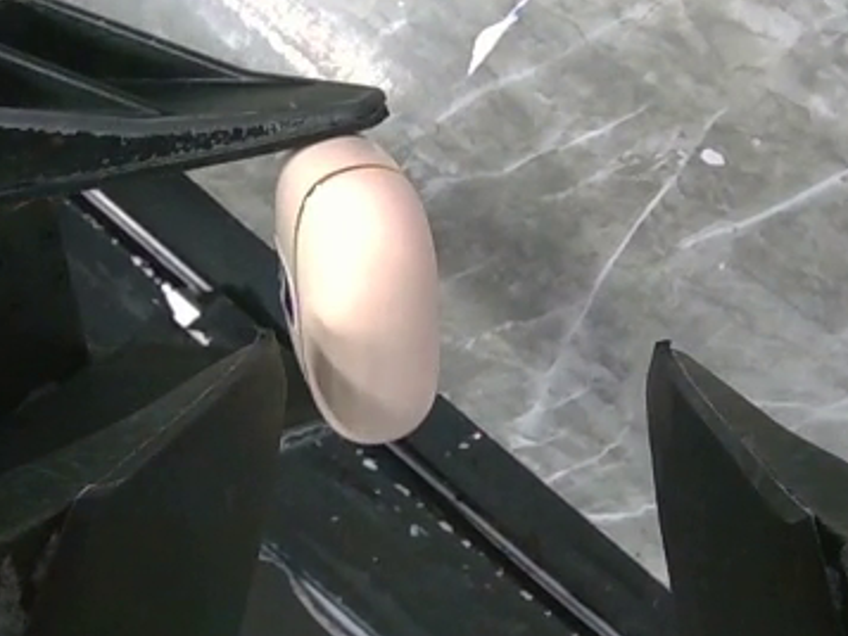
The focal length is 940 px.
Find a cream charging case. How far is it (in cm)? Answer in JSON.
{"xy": [350, 221], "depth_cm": 14.7}
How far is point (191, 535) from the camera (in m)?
0.107
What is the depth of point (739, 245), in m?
0.323
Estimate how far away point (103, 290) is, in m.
0.385
